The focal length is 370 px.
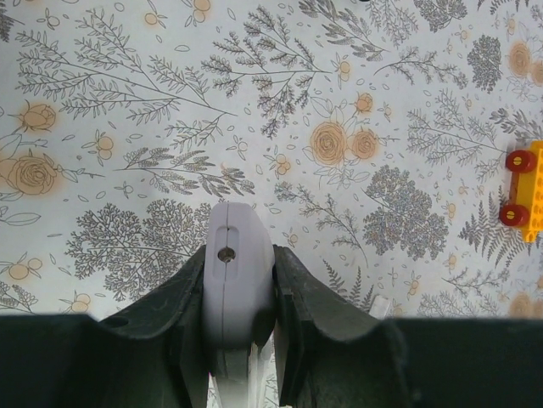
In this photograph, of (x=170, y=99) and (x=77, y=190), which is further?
(x=170, y=99)

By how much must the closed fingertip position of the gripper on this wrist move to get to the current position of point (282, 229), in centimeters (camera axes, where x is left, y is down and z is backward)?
(-1.9, 0.2, -17.7)

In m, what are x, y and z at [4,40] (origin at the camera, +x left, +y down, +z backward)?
(0.173, -0.106, -0.226)

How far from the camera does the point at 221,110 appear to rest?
0.29 m

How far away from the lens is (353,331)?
7.0cm

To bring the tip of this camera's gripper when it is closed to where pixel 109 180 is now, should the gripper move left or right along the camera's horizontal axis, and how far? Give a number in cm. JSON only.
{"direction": "left", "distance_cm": 10.9}

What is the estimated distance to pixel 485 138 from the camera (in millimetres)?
432

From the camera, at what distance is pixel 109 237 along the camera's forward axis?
263mm

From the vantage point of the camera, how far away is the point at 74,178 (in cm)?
25.0

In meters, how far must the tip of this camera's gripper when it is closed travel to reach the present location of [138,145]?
0.16

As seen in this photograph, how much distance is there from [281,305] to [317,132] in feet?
0.82

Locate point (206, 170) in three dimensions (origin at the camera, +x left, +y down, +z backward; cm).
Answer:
(5.2, -2.7, -29.1)

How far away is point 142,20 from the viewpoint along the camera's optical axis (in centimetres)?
26.1

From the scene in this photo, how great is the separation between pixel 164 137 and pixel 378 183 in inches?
8.37

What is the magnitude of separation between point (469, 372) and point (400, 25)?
39.8cm

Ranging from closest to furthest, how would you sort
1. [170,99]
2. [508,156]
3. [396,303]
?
[170,99] < [396,303] < [508,156]

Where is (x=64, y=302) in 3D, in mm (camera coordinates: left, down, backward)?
(149, 71, -254)

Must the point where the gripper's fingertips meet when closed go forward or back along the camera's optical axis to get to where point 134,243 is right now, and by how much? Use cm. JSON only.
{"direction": "forward", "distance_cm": 12.3}

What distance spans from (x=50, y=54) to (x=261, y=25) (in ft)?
0.53

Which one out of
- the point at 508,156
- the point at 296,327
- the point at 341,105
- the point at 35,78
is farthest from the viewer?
the point at 508,156

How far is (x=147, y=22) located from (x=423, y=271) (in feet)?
1.18

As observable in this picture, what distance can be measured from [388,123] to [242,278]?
31.1 cm

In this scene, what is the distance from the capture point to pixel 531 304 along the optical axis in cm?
49.9

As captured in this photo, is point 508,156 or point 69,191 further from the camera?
point 508,156

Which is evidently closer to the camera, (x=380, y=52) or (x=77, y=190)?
(x=77, y=190)

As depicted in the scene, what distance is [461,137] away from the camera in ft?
1.36

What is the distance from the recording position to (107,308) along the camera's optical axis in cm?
26.7
